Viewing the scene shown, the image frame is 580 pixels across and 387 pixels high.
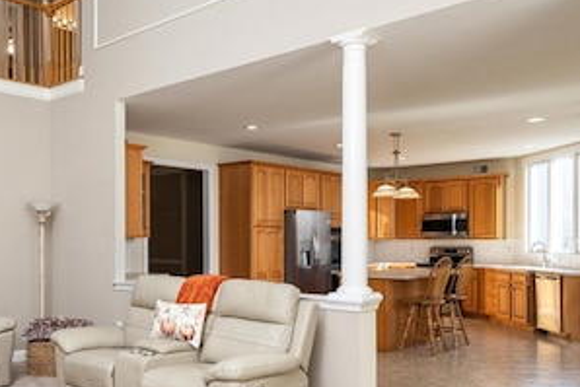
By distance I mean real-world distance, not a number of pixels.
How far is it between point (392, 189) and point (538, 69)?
3.62m

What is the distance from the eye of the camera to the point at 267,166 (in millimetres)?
8407

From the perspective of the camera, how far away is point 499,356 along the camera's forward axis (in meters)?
6.90

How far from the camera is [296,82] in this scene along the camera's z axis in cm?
534

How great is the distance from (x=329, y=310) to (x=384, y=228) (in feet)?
23.7

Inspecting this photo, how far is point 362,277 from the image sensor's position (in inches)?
165

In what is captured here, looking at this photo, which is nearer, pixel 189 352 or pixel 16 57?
pixel 189 352

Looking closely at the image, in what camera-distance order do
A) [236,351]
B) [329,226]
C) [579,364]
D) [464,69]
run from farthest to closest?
[329,226] → [579,364] → [464,69] → [236,351]

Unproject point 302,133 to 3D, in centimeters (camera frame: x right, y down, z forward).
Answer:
(11, -74, 784)

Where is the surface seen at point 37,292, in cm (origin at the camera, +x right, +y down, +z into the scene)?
(-276, 108, 617)

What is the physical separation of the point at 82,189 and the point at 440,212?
6817 mm

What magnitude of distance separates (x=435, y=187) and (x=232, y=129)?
5.02 metres

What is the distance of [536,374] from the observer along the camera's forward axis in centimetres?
601

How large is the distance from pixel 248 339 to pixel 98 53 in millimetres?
3445

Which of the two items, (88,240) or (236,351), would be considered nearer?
(236,351)

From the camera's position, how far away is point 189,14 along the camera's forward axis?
16.8 feet

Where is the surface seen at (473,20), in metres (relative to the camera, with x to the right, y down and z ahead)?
(1.07, -1.03, 4.07)

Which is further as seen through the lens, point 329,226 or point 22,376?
point 329,226

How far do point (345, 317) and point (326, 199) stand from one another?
18.2ft

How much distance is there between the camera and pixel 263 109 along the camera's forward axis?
633 cm

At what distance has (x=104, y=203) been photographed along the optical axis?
5.75 m

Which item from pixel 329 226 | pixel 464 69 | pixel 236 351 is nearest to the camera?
pixel 236 351

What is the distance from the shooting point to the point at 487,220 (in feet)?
34.7
